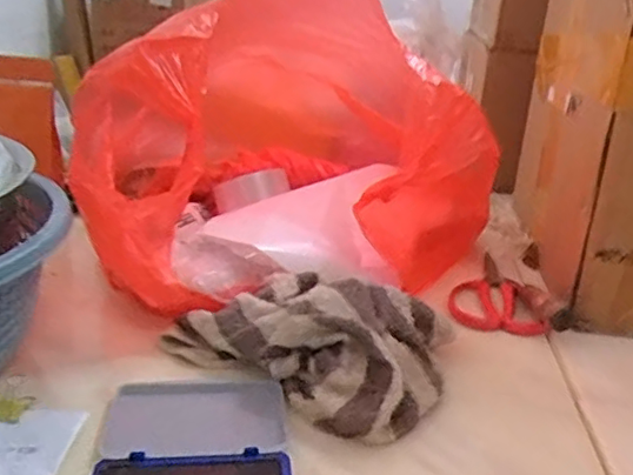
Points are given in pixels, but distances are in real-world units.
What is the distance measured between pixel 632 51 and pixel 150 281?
1.432 ft

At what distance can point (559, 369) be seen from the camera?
22.76 inches

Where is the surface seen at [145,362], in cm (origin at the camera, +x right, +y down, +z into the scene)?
(-13.7, 10.1, 55.3)

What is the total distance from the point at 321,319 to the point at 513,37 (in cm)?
64.8

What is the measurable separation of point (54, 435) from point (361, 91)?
21.51 inches

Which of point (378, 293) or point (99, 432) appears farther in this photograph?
point (378, 293)

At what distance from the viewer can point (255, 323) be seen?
53.8cm

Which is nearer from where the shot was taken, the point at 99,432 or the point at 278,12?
the point at 99,432

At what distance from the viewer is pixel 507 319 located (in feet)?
2.09

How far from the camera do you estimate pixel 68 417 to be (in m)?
0.46

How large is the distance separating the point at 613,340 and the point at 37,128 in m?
0.71

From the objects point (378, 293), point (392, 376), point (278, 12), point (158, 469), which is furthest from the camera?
point (278, 12)

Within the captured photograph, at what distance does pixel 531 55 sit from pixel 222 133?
18.19 inches

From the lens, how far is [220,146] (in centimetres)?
87.8

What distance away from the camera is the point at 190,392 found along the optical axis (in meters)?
0.51

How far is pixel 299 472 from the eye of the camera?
0.44m

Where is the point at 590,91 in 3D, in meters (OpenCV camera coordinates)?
(0.261, -0.140, 0.633)

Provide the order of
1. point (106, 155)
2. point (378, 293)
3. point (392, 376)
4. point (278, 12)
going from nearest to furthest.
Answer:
point (392, 376), point (378, 293), point (106, 155), point (278, 12)

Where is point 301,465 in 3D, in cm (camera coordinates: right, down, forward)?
(-0.9, 14.7, 44.3)

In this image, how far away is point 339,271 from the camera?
651mm

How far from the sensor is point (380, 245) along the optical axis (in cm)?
68.6

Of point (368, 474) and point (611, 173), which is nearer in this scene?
point (368, 474)

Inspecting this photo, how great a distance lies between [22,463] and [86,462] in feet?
0.13
